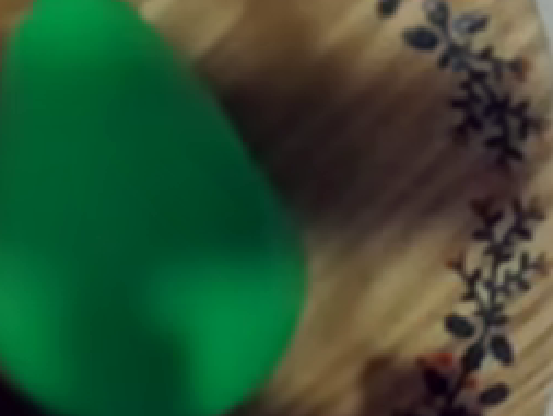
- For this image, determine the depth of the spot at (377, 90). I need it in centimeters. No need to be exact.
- The depth is 19 cm.
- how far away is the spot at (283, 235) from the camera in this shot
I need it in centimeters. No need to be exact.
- Maybe 15 cm.
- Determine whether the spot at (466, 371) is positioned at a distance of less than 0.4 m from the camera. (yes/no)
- Yes.
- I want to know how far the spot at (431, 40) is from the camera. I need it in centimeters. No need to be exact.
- I'd say 19 cm.
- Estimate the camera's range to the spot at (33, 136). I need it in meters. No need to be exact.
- That's 0.14 m.
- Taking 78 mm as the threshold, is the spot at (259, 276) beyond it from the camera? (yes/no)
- Yes.
